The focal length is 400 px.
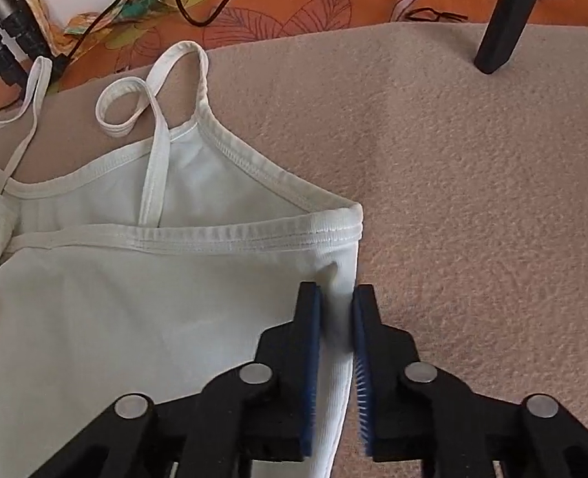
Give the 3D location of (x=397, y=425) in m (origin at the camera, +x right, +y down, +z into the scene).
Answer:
(0.018, 0.036, 0.068)

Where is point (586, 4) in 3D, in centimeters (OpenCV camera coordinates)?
(16.6, -13.0, 15.2)

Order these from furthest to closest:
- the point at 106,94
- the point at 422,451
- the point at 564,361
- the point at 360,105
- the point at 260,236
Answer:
1. the point at 106,94
2. the point at 360,105
3. the point at 260,236
4. the point at 564,361
5. the point at 422,451

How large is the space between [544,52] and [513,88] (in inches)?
1.31

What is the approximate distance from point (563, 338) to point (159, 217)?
0.161 metres

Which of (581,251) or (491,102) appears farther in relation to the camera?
(491,102)

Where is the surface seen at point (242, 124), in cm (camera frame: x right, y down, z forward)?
(-2.4, -5.3, 17.9)

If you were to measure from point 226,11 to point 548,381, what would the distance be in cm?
26.7

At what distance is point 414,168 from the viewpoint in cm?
14.3

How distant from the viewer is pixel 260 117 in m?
0.178

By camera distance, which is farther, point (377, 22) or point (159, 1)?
point (159, 1)

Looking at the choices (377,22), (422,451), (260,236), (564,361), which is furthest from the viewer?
(377,22)

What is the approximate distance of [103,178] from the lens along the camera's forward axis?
0.188 m

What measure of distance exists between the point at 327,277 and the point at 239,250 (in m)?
0.035

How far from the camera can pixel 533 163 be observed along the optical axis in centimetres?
12.9

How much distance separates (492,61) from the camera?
0.486 feet

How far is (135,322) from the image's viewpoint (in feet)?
0.470

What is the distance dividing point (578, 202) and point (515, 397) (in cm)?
7.3

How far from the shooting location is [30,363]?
0.494 feet

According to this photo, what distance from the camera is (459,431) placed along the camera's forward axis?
2.37 inches

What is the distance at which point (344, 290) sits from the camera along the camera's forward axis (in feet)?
0.397

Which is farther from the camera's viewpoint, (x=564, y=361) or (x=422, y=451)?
(x=564, y=361)

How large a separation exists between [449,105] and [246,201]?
0.092m
